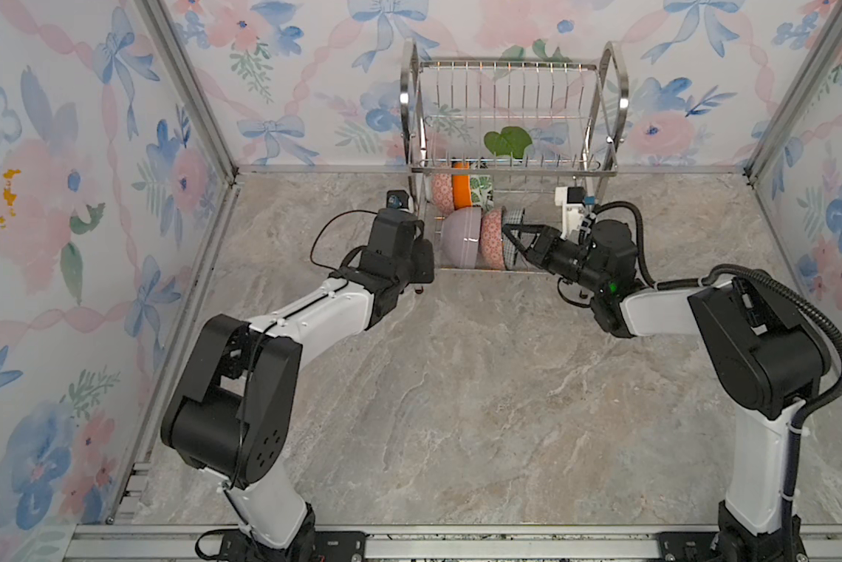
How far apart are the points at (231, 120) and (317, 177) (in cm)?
21.0
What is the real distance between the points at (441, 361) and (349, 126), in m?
0.545
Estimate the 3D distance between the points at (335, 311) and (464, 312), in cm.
43.5
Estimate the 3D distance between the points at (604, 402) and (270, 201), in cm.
77.7
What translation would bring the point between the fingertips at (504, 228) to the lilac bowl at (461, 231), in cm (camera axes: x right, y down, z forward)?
-7.3, 0.6, 0.1
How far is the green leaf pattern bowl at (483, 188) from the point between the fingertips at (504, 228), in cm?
19.5
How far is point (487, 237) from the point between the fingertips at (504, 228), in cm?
3.3
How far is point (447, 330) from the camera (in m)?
0.984
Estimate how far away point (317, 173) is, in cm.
123.0
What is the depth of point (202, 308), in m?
1.028
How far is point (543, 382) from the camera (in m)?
0.923
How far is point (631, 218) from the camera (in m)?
1.150
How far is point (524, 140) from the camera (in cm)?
88.9
